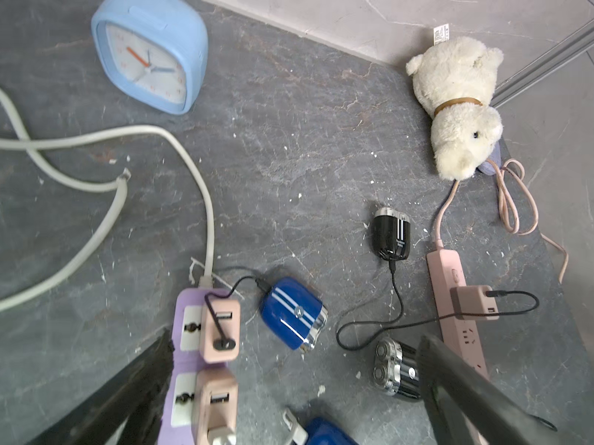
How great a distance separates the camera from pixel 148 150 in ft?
0.907

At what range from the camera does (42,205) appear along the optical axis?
22.6cm

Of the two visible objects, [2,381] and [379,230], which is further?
[379,230]

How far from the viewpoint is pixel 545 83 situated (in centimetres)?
60.8

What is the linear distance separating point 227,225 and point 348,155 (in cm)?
22.5

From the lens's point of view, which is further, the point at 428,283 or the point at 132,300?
the point at 428,283

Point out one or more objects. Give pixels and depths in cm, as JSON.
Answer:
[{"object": "plush bear", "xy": [457, 77], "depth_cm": 45.4}, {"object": "clock", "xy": [150, 54], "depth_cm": 23.9}]

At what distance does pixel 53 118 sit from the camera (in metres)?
0.246

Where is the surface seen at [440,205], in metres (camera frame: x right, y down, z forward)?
(0.265, -0.031, 0.462)

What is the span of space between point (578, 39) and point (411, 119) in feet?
1.411

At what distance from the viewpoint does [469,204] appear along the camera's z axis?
50.3 centimetres

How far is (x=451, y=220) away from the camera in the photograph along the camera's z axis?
18.24 inches

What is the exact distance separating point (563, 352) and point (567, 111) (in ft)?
1.653

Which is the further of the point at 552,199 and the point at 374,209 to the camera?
the point at 552,199

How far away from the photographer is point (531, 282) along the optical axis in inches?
20.19

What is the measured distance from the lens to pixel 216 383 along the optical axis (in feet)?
0.587

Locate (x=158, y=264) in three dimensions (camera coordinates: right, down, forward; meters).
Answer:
(-0.140, 0.039, 0.251)

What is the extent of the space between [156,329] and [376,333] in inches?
10.11
